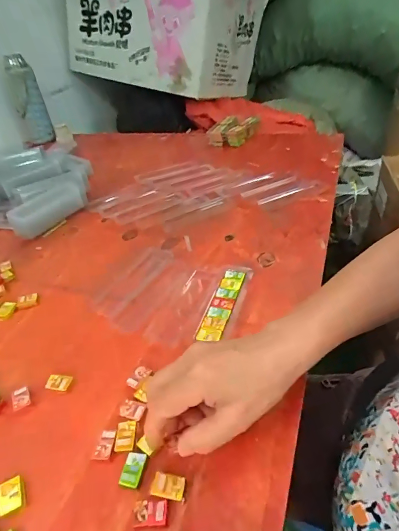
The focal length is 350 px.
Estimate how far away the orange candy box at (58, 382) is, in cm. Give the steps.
Opposite edges: (45, 383), (72, 383)
True span ≈ 2.7 cm
Span in pixels = 72 − 45 = 27 px
Distance = focal length × true span ÷ span in pixels = 350 × 2.7 ÷ 27 = 35.0 cm
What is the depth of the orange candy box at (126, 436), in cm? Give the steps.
Opposite edges: (127, 420), (123, 452)
True span ≈ 2.8 cm
Span in pixels = √((127 − 123)² + (452 − 420)²) = 32 px
Distance = focal length × true span ÷ span in pixels = 350 × 2.8 ÷ 32 = 30.6 cm
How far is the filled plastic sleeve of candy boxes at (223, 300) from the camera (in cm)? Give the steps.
Opposite edges: (241, 268), (207, 341)
True span ≈ 10.0 cm
Span in pixels = √((241 − 207)² + (341 − 268)²) = 81 px
Distance = focal length × true span ÷ span in pixels = 350 × 10.0 ÷ 81 = 43.2 cm
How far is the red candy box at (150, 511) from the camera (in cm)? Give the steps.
Opposite edges: (133, 513), (167, 513)
True span ≈ 2.5 cm
Span in pixels = 167 − 133 = 34 px
Distance = focal length × true span ÷ span in pixels = 350 × 2.5 ÷ 34 = 25.7 cm
